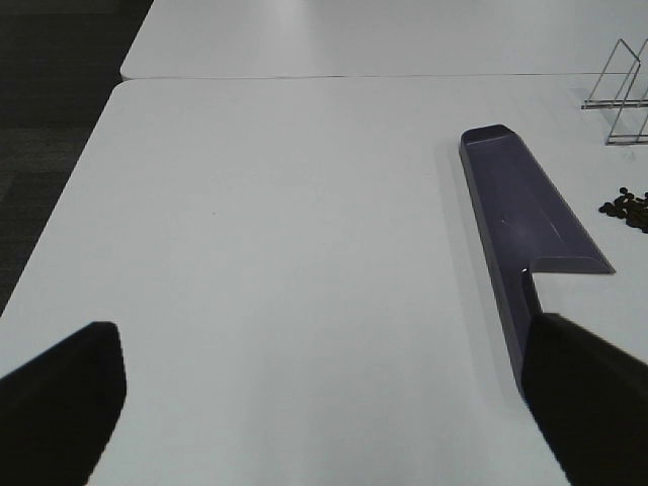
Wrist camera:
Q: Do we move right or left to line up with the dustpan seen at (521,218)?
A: right
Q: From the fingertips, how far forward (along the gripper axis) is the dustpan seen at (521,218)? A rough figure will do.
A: roughly 35 cm
